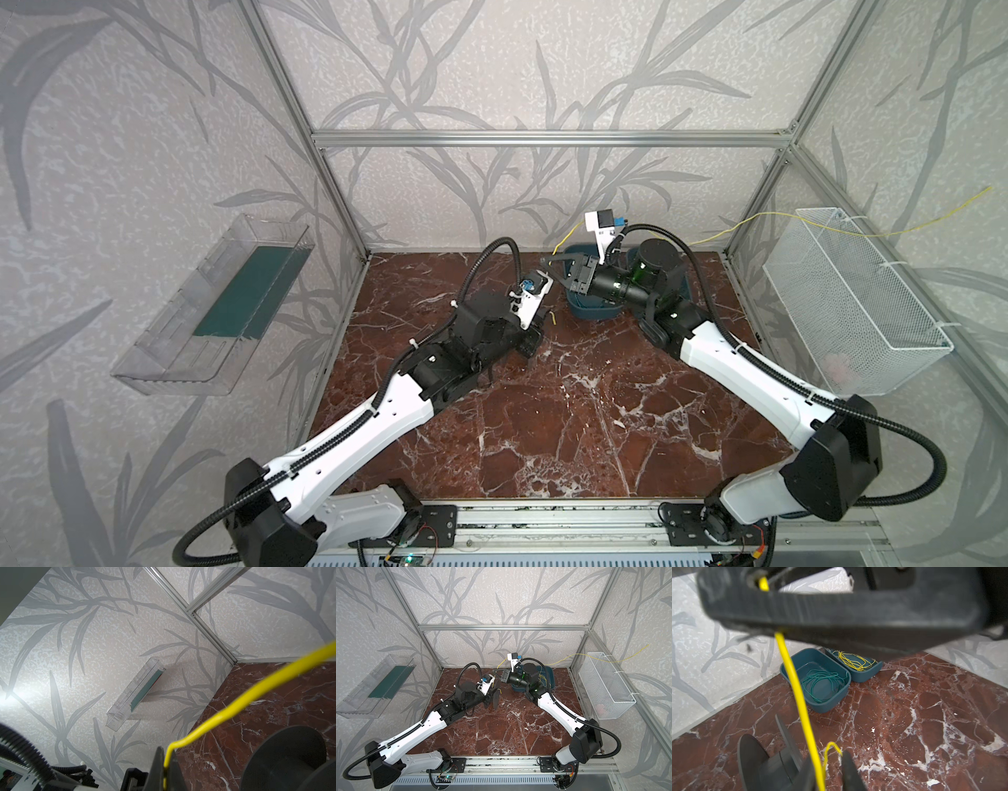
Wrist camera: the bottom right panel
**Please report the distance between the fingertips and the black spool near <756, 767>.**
About 21.6 centimeters.

